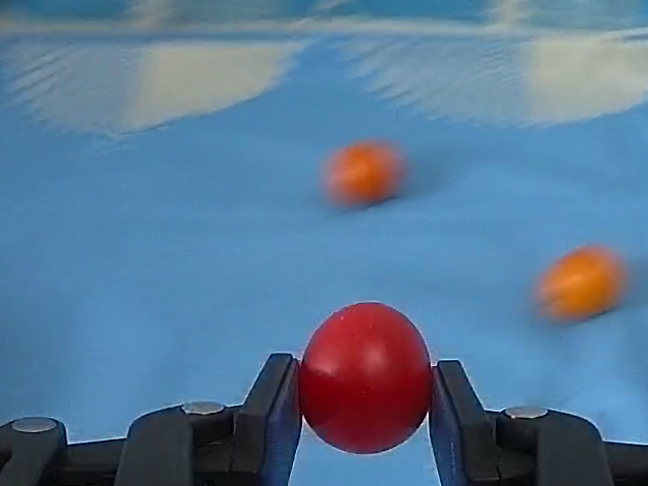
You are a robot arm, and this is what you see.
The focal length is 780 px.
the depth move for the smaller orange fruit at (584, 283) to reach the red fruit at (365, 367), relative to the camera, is closer
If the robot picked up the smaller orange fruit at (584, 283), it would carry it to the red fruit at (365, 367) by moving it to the left in the frame.
